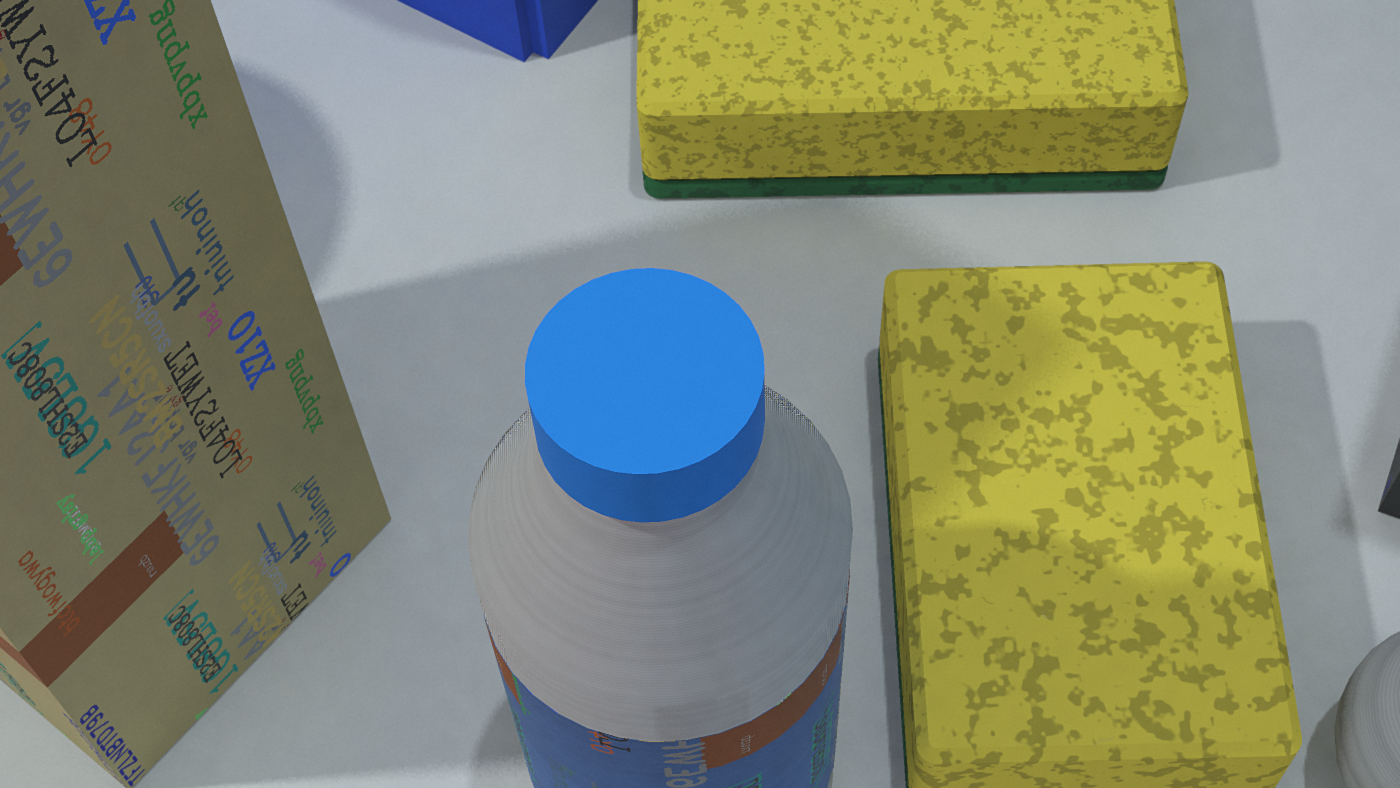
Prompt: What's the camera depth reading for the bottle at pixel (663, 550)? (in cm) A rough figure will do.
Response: 27 centimetres

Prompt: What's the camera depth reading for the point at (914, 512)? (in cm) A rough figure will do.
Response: 37 centimetres

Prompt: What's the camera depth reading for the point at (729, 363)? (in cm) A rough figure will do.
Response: 26 centimetres

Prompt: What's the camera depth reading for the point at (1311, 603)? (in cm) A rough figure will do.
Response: 39 centimetres

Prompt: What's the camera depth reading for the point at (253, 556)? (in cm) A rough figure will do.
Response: 37 centimetres

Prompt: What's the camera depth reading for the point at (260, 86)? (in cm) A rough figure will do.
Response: 46 centimetres

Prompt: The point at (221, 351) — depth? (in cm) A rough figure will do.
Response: 32 centimetres

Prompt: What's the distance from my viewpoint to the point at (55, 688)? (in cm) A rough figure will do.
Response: 34 centimetres

